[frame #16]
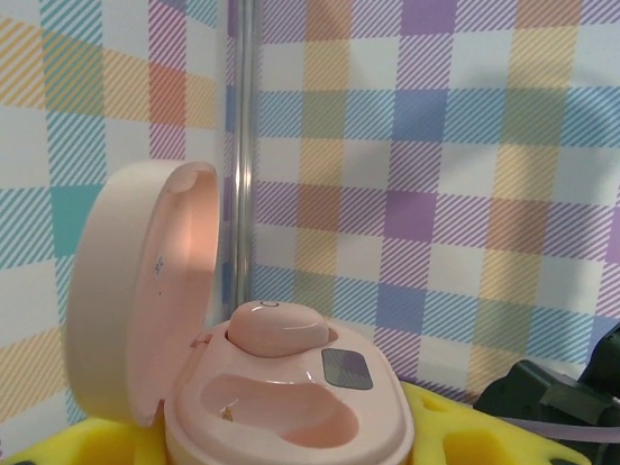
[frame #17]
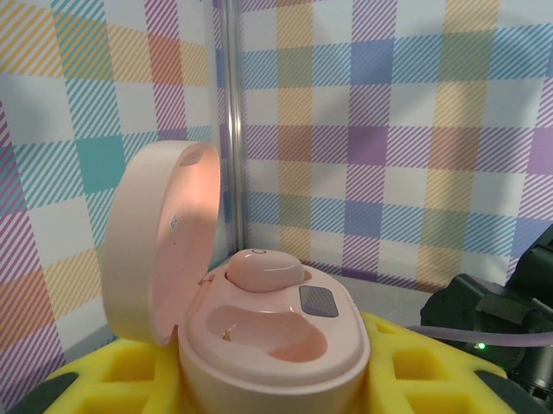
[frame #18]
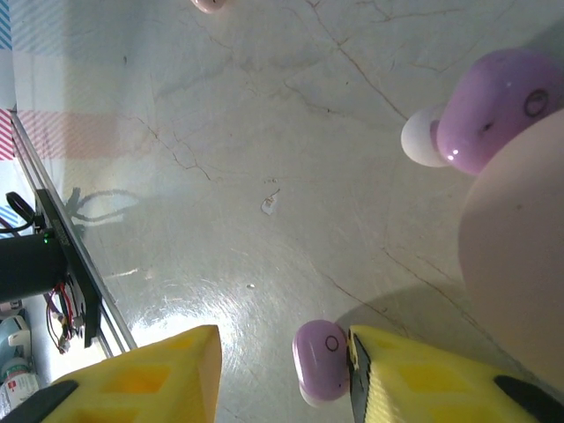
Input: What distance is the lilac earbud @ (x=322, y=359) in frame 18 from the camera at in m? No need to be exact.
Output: Roughly 0.09 metres.
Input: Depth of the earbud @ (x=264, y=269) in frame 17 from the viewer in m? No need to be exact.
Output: Roughly 0.09 metres.
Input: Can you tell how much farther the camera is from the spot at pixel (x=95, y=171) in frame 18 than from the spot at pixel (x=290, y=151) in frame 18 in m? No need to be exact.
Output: Roughly 0.15 metres.
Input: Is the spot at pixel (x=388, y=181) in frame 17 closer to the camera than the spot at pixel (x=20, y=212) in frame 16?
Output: Nope.
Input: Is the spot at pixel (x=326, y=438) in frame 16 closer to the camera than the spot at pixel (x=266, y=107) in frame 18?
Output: Yep.
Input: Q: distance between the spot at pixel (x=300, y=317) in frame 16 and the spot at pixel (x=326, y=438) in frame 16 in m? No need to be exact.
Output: Roughly 0.03 metres.
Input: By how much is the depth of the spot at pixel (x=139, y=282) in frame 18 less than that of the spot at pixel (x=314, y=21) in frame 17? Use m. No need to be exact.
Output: 0.52 metres.
